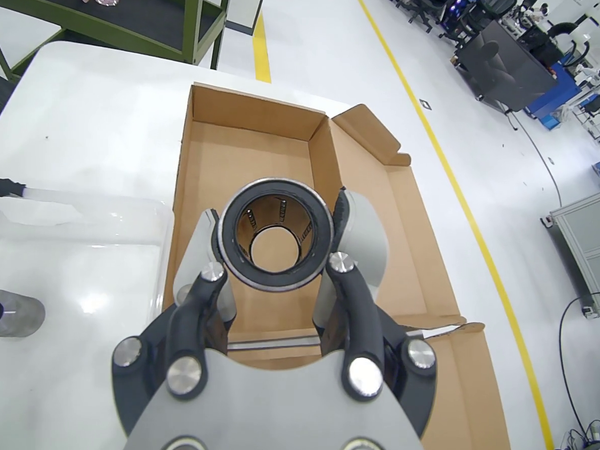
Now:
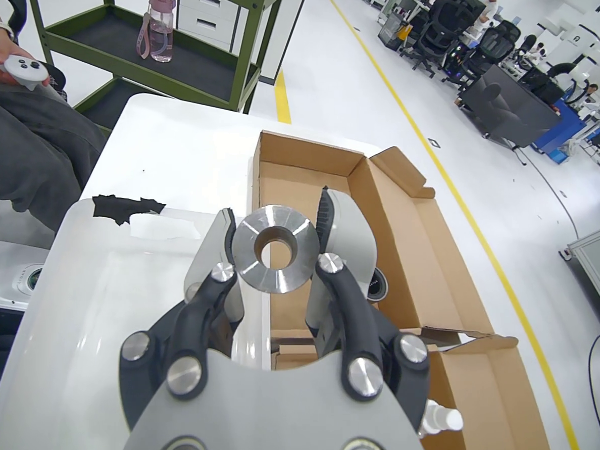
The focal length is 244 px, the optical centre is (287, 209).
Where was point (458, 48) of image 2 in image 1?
[458, 0]
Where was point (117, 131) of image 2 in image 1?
[22, 87]
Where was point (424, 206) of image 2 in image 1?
[397, 175]
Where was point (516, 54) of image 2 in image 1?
[517, 10]
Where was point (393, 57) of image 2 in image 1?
[389, 8]
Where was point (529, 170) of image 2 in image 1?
[519, 135]
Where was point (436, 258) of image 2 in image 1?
[405, 233]
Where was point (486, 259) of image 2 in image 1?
[467, 226]
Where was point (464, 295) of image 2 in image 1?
[431, 273]
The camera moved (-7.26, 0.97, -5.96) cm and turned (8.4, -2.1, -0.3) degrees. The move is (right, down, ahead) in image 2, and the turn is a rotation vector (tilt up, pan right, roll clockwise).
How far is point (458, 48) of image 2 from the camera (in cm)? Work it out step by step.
Match in image 1: (458, 0)
Lens distortion: too large to triangulate
Estimated depth ~ 389.7 cm
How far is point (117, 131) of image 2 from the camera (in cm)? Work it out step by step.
Match in image 1: (22, 87)
Lens distortion: too large to triangulate
Estimated depth ~ 41.3 cm
